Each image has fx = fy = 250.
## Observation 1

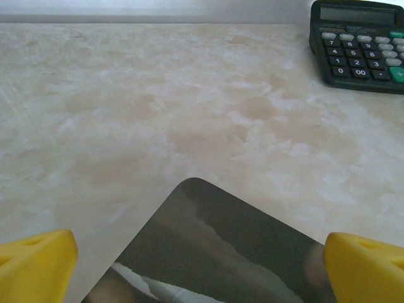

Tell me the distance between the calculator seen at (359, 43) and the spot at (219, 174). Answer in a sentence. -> The segment joining the calculator seen at (359, 43) and the spot at (219, 174) has a length of 25.8 centimetres.
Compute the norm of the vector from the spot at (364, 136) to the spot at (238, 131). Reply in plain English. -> Straight-line distance, the spot at (364, 136) to the spot at (238, 131): 11.8 centimetres.
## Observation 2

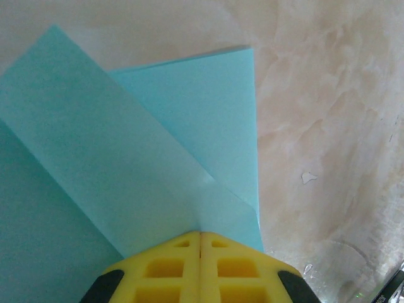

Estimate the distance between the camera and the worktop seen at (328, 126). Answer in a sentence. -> As far as I can tell, the worktop seen at (328, 126) is 13.0 centimetres from the camera.
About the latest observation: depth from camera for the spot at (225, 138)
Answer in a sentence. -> The distance between the lens and the spot at (225, 138) is 8.8 centimetres.
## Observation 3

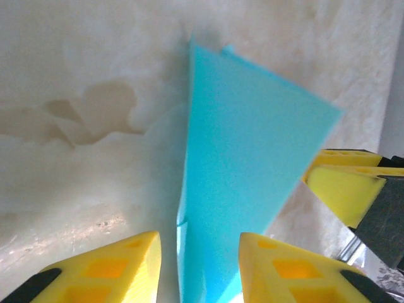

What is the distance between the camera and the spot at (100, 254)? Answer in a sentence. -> The depth of the spot at (100, 254) is 7.3 centimetres.
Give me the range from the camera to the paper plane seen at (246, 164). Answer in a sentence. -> The paper plane seen at (246, 164) is at a depth of 13.1 centimetres.
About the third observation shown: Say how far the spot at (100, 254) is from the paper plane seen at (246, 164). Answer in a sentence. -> The vector from the spot at (100, 254) to the paper plane seen at (246, 164) has a length of 8.3 centimetres.
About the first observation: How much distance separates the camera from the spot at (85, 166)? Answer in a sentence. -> From where the picture was taken, the spot at (85, 166) is about 19.5 centimetres away.
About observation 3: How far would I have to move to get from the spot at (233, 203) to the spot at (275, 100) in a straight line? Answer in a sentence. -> Taking depth into account, the spot at (233, 203) and the spot at (275, 100) are 6.0 centimetres apart.
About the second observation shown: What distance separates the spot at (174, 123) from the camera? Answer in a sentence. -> The spot at (174, 123) lies at roughly 7.4 centimetres from the camera.
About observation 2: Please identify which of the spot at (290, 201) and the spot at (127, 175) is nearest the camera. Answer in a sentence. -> Looking at the spot at (290, 201) and the spot at (127, 175), the camera sits closer to the spot at (127, 175).
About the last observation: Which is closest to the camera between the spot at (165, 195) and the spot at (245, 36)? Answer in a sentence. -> For the spot at (165, 195) versus the spot at (245, 36), closer to the camera is the spot at (165, 195).
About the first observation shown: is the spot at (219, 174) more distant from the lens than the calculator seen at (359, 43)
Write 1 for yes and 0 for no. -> 0
